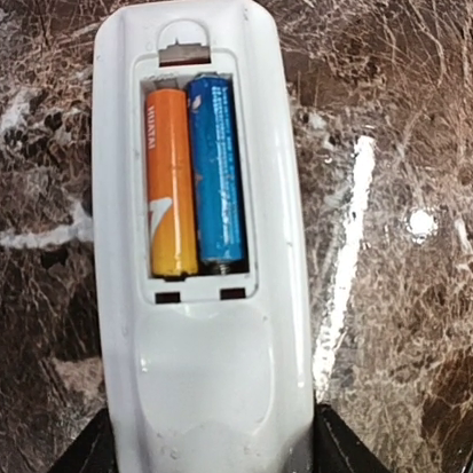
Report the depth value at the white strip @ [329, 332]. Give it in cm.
The z-distance from the camera to the white strip @ [329, 332] is 9.9cm.
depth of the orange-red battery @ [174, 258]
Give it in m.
From where the picture was taken, the orange-red battery @ [174, 258] is about 0.083m away.
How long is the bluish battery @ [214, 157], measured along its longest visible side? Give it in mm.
At full length, the bluish battery @ [214, 157] measures close to 45mm.
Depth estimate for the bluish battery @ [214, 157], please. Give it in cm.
The depth of the bluish battery @ [214, 157] is 8.5cm.
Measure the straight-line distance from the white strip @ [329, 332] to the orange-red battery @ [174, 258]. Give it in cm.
The actual distance between the white strip @ [329, 332] and the orange-red battery @ [174, 258] is close to 4.8cm.
